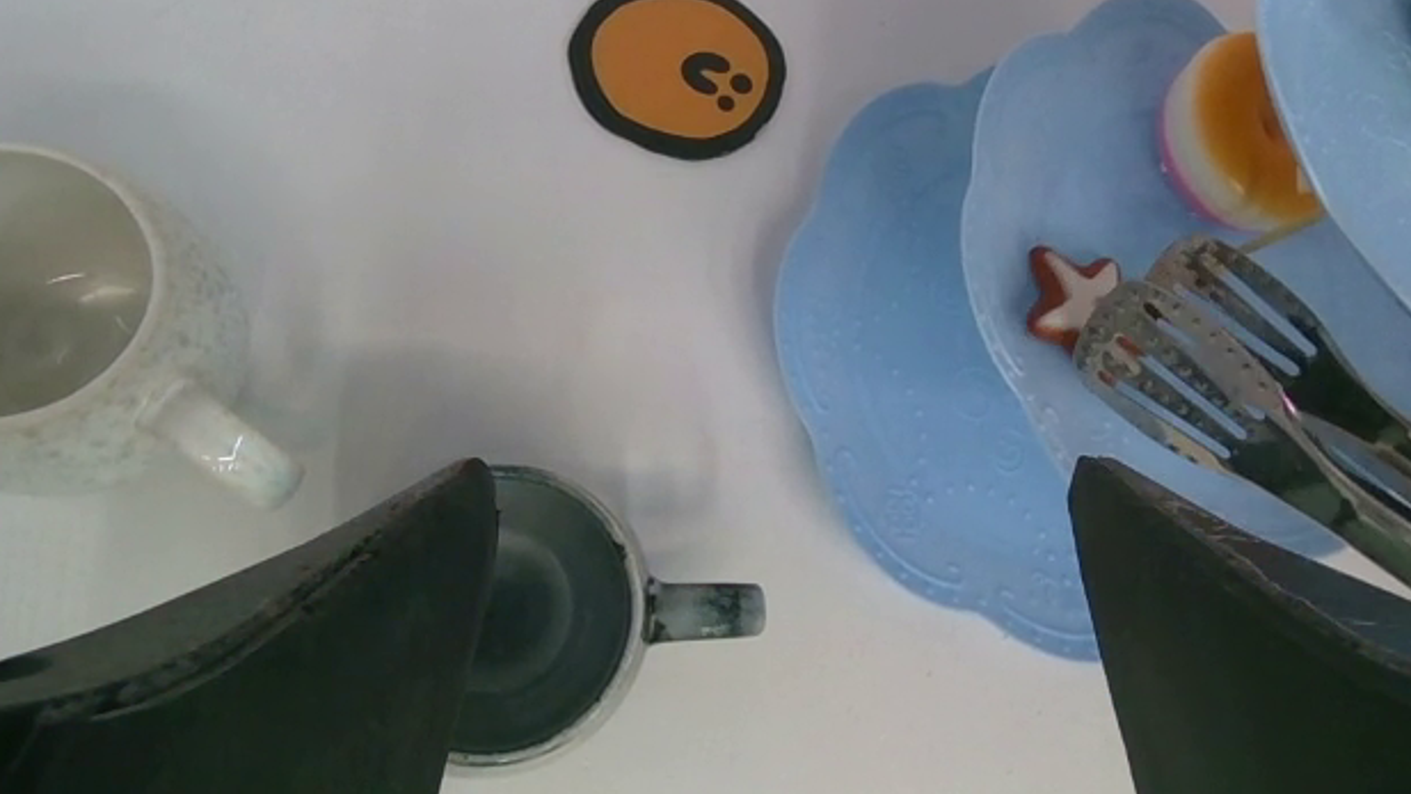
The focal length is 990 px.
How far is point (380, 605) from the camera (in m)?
0.106
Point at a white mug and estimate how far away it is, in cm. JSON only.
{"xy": [30, 307], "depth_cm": 30.9}
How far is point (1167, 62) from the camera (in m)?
0.354
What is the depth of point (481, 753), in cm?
25.4
